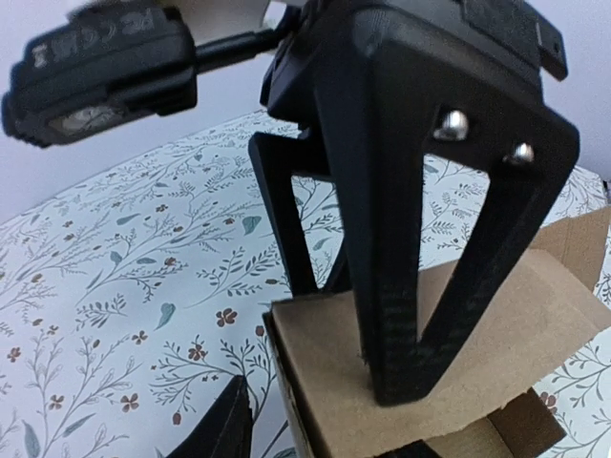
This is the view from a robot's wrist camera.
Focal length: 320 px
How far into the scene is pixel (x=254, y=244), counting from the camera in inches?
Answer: 11.8 inches
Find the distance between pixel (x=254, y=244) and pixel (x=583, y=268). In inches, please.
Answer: 10.3 inches
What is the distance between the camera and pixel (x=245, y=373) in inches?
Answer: 7.4 inches
